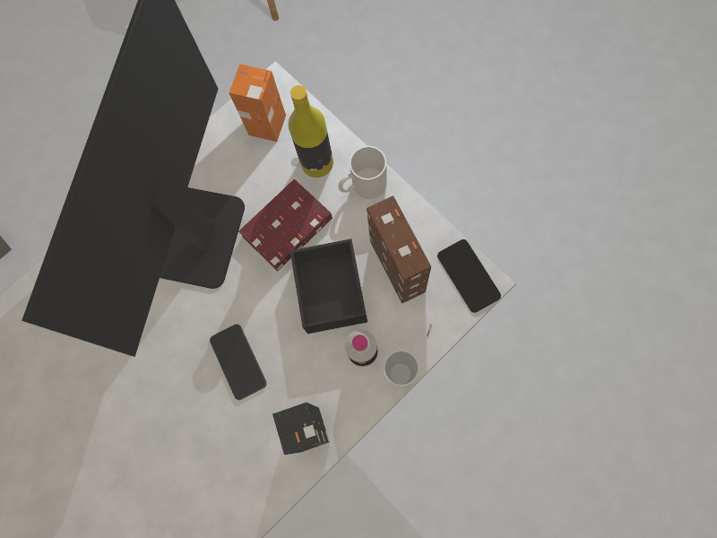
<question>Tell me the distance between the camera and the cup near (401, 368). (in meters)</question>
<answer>1.29</answer>
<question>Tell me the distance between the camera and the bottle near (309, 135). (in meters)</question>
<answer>1.24</answer>
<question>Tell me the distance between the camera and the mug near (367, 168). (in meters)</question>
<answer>1.42</answer>
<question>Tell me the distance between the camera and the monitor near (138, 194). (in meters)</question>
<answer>1.07</answer>
